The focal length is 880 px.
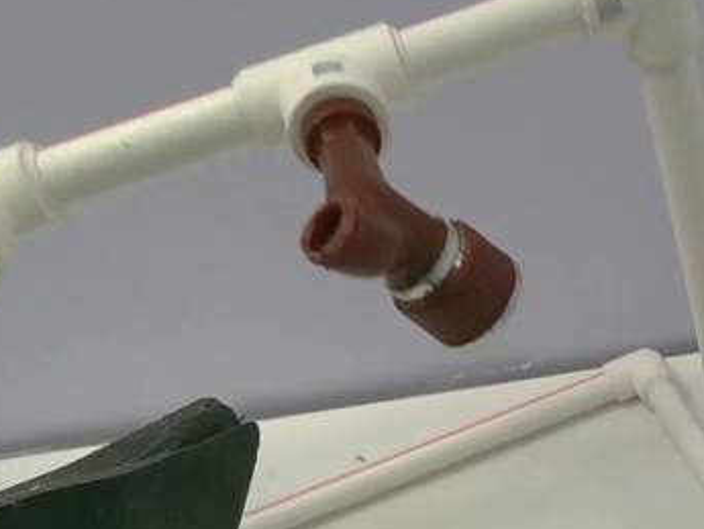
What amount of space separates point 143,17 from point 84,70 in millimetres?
69

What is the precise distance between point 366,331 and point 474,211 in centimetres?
15.9

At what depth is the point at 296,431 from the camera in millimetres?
808

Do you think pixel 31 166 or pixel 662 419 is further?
pixel 662 419

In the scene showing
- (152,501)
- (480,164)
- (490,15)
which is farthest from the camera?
(480,164)

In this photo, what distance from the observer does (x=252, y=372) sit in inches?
32.93

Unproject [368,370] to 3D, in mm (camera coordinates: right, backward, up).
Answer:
(18, -802, -96)

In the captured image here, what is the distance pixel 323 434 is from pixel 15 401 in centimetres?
32.9

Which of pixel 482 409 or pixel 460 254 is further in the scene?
pixel 482 409

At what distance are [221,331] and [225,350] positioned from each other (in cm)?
2.1

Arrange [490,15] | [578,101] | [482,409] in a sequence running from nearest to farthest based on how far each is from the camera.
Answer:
[490,15]
[578,101]
[482,409]

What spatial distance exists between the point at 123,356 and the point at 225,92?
0.553 m

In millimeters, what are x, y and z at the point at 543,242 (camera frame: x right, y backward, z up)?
(153, -688, 18)

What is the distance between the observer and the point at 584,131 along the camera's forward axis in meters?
0.629

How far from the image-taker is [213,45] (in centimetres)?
66.8

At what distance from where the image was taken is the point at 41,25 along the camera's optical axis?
69.3 cm

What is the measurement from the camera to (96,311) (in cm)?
83.9

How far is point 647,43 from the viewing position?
0.346 metres

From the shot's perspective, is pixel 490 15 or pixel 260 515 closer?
pixel 490 15

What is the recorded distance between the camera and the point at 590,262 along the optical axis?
68.6 cm

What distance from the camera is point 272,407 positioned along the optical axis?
0.855 metres

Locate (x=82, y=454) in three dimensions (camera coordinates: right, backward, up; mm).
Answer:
(-258, -918, -188)

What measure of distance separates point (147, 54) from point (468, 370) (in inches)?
14.21
